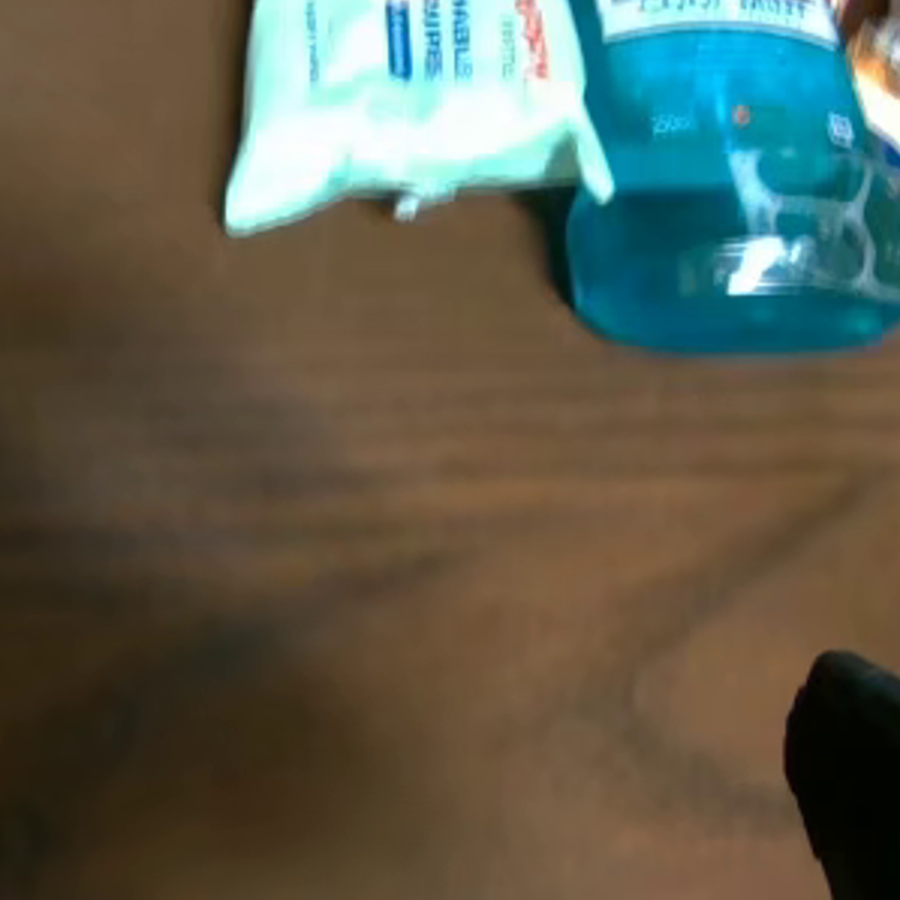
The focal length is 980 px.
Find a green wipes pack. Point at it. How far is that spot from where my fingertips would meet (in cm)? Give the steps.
Where the fingertips would meet: at (299, 705), depth ~ 9.5 cm
Green wipes pack: at (413, 76), depth ~ 20.1 cm
Forward = object depth - fingertip depth = 20.1 - 9.5 = 10.6 cm
Right of the fingertips ~ 2.2 cm
Down from the fingertips ~ -9.2 cm
Distance = sqrt(forward**2 + right**2 + down**2) = sqrt(10.6**2 + 2.2**2 + (-9.2)**2) = 14.2 cm
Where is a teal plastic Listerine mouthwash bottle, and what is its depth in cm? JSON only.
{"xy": [757, 248], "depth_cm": 20.3}
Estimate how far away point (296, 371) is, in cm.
20.0
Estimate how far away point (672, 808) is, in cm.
18.3
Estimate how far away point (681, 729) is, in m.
0.191
